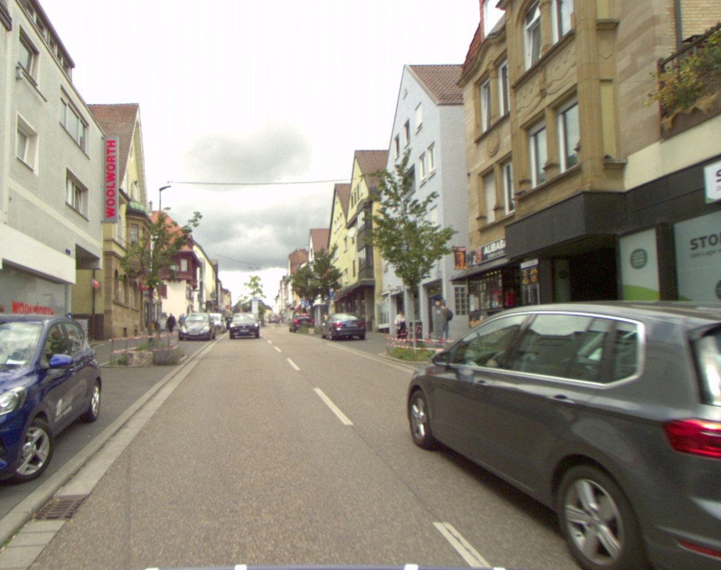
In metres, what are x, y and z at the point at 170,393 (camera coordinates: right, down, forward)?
(-3.84, 2.17, 9.41)

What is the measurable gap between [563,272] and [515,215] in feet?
9.06

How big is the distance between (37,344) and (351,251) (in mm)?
40191

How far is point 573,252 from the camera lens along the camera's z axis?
15392 millimetres

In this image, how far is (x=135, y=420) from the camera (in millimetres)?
6956

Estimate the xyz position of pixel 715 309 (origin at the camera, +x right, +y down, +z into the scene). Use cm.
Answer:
(638, 52, 1142)

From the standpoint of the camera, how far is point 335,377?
38.8ft

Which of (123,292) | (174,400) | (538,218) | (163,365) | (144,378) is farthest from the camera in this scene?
(123,292)

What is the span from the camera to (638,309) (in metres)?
13.0

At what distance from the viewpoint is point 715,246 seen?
1140cm

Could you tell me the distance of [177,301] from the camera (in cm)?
5765

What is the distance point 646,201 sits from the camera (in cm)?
1305

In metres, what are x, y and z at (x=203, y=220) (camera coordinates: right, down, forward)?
(-4.85, -1.95, 14.70)

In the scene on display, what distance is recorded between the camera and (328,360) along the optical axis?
15740 millimetres

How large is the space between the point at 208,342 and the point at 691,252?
19703 millimetres

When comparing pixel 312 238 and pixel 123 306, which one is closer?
pixel 123 306

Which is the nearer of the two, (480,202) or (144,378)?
(144,378)

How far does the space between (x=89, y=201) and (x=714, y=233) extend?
19.3 meters

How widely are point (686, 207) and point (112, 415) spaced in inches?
462

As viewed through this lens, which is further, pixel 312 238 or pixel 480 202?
pixel 312 238

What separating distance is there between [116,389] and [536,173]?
42.7ft

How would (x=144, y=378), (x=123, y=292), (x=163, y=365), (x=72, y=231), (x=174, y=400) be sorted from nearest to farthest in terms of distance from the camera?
(x=174, y=400), (x=144, y=378), (x=163, y=365), (x=72, y=231), (x=123, y=292)

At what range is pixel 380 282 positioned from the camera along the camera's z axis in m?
35.9
